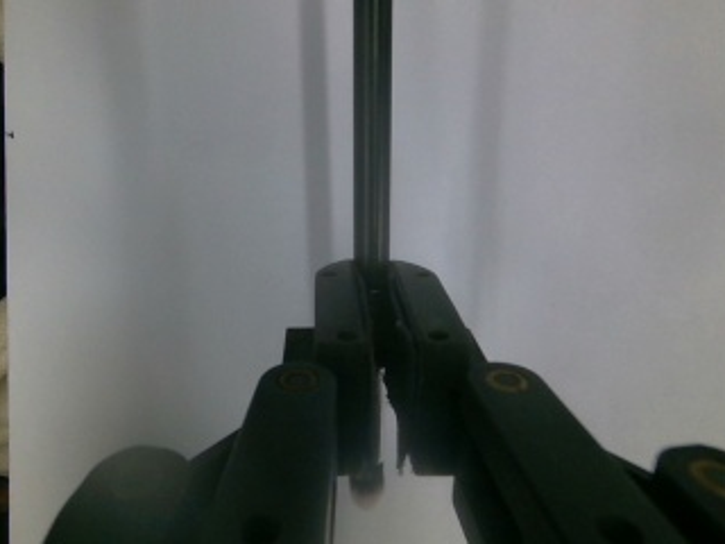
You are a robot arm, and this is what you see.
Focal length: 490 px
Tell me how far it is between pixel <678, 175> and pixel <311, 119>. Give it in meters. 0.113m.
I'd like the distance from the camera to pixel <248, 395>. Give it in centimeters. 16.2cm.
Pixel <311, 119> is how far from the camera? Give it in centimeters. 15.4cm.
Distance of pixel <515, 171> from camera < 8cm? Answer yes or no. No.
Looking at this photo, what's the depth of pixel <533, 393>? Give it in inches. 2.6in.
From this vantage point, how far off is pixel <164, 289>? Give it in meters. 0.158m.
